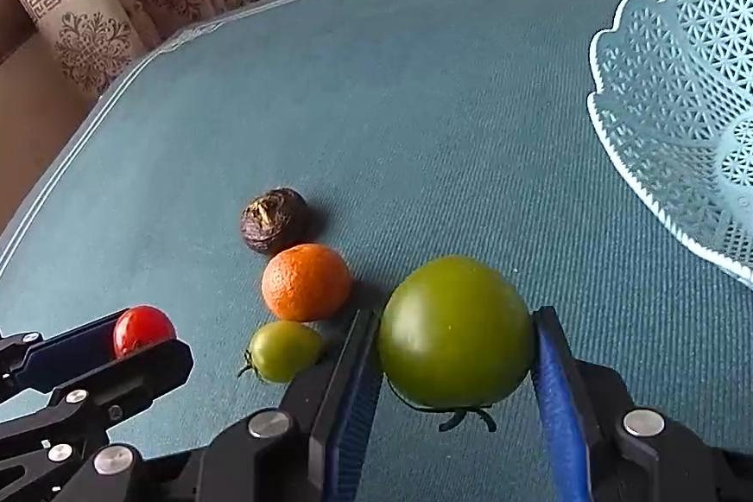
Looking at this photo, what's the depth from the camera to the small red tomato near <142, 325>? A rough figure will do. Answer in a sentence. The small red tomato near <142, 325> has a depth from the camera of 6 inches.
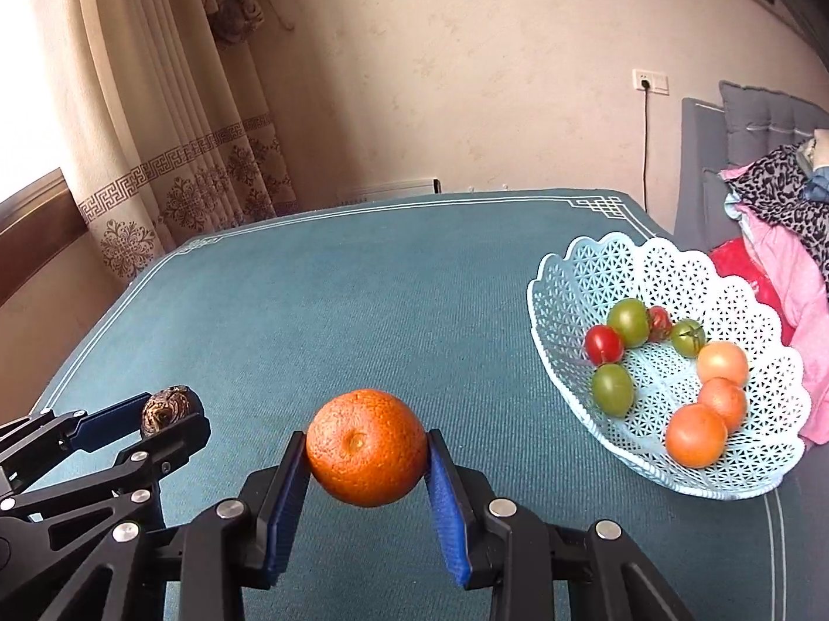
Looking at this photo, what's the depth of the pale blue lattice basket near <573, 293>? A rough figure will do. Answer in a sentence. The pale blue lattice basket near <573, 293> has a depth from the camera of 9 inches.
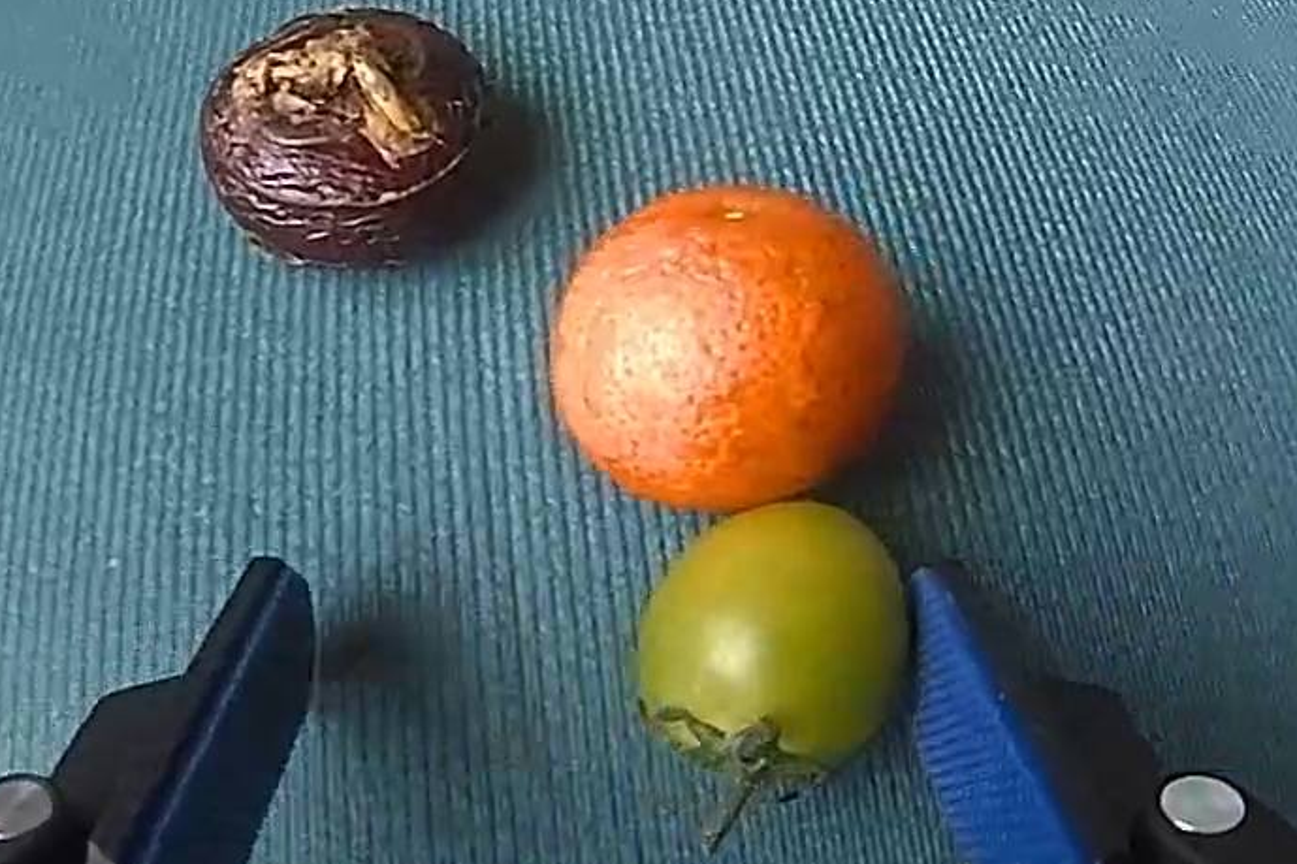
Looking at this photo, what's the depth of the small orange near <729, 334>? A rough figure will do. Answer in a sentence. The small orange near <729, 334> has a depth from the camera of 5 inches.
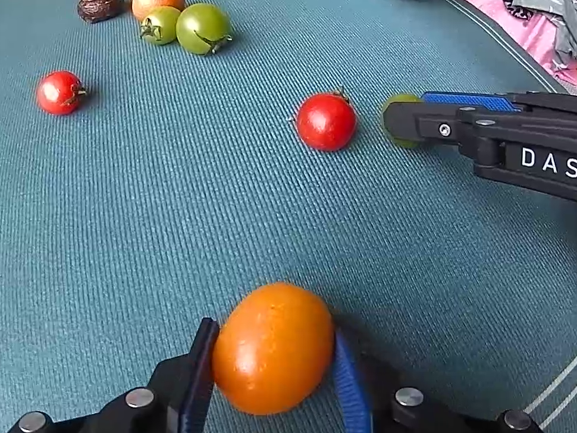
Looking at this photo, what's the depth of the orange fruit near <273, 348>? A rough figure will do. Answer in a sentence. The orange fruit near <273, 348> has a depth from the camera of 4 inches.
